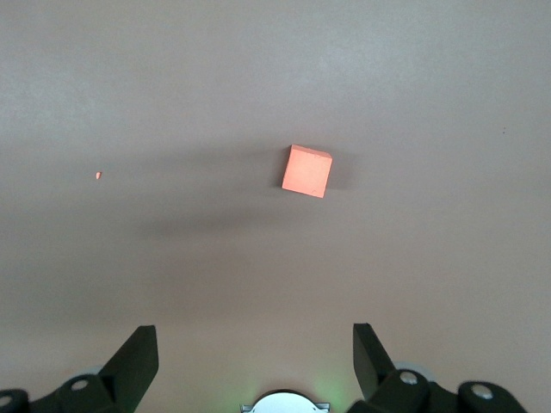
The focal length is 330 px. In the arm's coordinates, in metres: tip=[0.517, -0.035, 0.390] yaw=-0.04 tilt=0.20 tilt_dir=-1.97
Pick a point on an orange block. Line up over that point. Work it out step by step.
Orange block: pixel (306, 172)
Going straight down, the gripper lands at: (283, 180)
Gap right in the picture ~ 0.034 m
Gap up in the picture ~ 0.012 m
Picture right, in the arm's axes = (cos(yaw), sin(yaw)) = (cos(-0.04), sin(-0.04)) = (0.999, -0.040)
Picture up, in the arm's axes = (-sin(yaw), cos(yaw)) = (0.040, 0.999)
Move = gap right * picture right + gap up * picture up = 0.034 * (0.999, -0.040) + 0.012 * (0.040, 0.999) = (0.034, 0.011) m
New position = tip + move = (0.517, -0.035) + (0.034, 0.011) = (0.551, -0.024) m
Distance to move = sqrt(0.034**2 + 0.011**2) = 0.036 m
Lined up before moving (within 0.02 m)? 0.036 >= 0.02, so no
